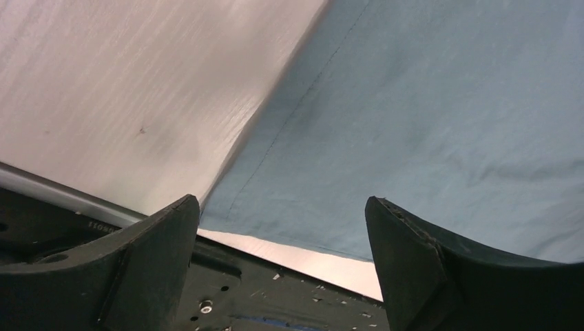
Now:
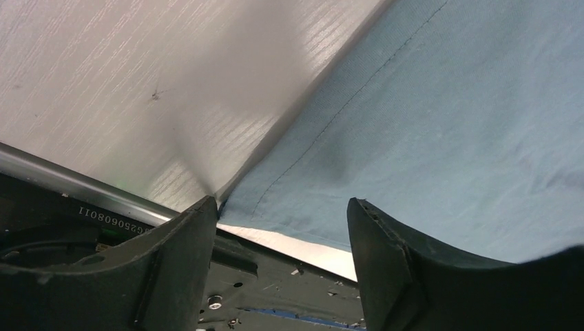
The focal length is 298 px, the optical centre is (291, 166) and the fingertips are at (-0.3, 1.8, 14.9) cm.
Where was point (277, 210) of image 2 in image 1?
[247, 216]
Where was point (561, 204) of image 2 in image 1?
[508, 195]
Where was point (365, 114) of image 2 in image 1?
[302, 131]
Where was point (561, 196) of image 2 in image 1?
[501, 188]
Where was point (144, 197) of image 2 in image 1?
[139, 212]
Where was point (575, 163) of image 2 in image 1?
[502, 156]
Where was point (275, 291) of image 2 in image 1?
[262, 297]
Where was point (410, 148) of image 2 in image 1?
[348, 155]
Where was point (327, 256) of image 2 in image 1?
[300, 257]
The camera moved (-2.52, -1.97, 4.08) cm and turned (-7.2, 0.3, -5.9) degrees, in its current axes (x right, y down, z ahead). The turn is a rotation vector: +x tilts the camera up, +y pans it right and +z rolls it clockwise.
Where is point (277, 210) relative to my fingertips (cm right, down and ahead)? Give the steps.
In image 1: (247, 216)
Lens distortion: small
Corrected for the turn = (247, 216) rotated by (7.2, -0.3, 5.9) degrees = (243, 173)
Shift in y = 173 - 210 = -37 px
Pixels from centre = 173 - 166 = 7 px
Depth = (focal length × move down - pixels from centre × move ahead) / shift = (298 × (-1.97) - 7 × 4.08) / (-37) = (-587.06 - 28.56) / (-37) = -615.62 / (-37) = 16.6 cm
Right of the camera = (x - centre x) × depth / focal length = (277 - 291) × 16.6 / 298 = -0.8 cm
Down from the camera = (y - centre y) × depth / focal length = (210 - 166) × 16.6 / 298 = 2.5 cm
Offset = (right, down, depth) - fingertips = (-0.8, 2.5, 16.6) - (-0.3, 1.8, 14.9) = (-0.5, 0.7, 1.7) cm
Would the fingertips close on that exact spot? maybe
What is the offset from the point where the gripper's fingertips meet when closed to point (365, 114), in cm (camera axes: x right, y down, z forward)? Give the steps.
In image 1: (302, 131)
Lens distortion: small
Corrected for the turn = (302, 131) rotated by (7.2, -0.3, 5.9) degrees = (306, 94)
Shift in x = 306 - 365 = -59 px
Pixels from centre = 306 - 291 = 15 px
Depth = (focal length × move right - pixels from centre × move ahead) / shift = (298 × (-2.52) - 15 × 4.08) / (-59) = (-750.96 - 61.2) / (-59) = -812.16 / (-59) = 13.8 cm
Right of the camera = (x - centre x) × depth / focal length = (365 - 291) × 13.8 / 298 = 3.4 cm
Down from the camera = (y - centre y) × depth / focal length = (114 - 166) × 13.8 / 298 = -2.4 cm
Offset = (right, down, depth) - fingertips = (3.4, -2.4, 13.8) - (-0.3, 1.8, 14.9) = (3.7, -4.2, -1.1) cm
Would the fingertips close on that exact spot? no
